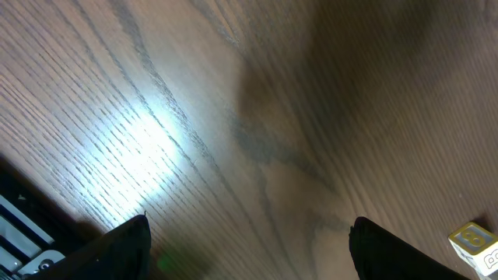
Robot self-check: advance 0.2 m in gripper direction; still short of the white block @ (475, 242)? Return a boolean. false
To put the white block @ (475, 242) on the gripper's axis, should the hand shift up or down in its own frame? down
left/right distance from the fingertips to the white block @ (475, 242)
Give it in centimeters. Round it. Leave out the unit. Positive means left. -22
